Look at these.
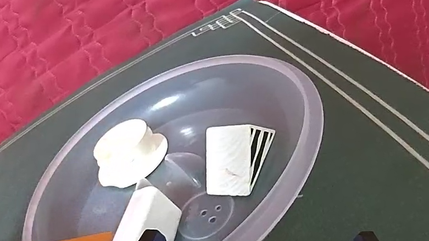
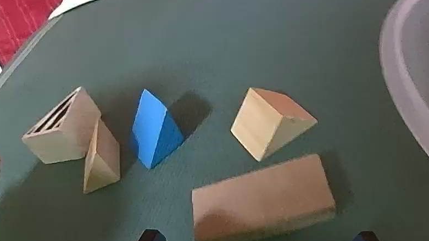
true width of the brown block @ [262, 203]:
2.9 centimetres
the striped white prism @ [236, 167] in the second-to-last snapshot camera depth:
20.2 centimetres
